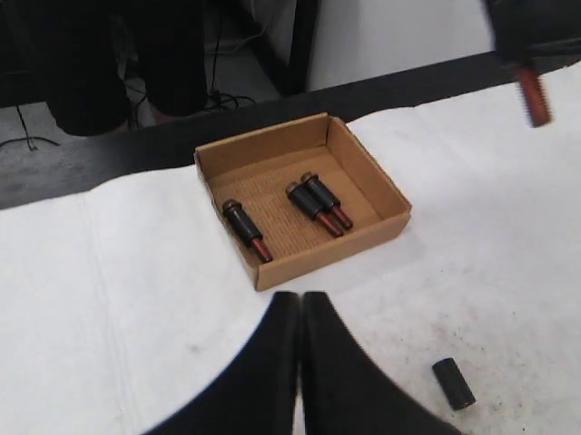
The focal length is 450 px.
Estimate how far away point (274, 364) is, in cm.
8.0
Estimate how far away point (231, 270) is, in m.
0.40
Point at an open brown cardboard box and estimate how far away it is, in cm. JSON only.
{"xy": [328, 256], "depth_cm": 38.8}
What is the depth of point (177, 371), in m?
0.34
